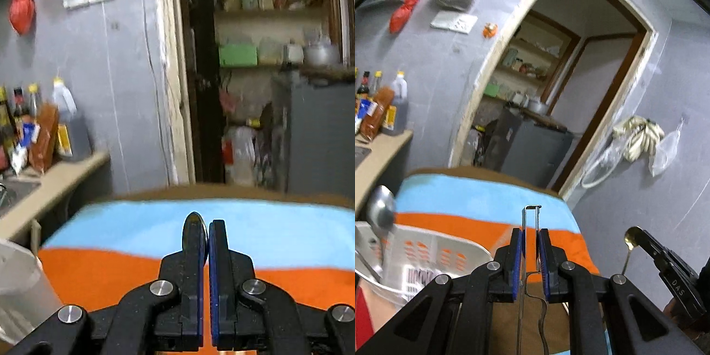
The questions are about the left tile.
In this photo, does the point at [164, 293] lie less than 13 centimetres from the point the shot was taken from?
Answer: yes
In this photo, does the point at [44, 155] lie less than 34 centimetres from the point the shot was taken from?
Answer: no
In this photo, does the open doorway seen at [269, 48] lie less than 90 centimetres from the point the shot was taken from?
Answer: no
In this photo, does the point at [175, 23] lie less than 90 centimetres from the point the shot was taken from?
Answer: yes
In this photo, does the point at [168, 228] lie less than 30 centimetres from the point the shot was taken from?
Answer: no
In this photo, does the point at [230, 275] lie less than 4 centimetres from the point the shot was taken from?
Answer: no
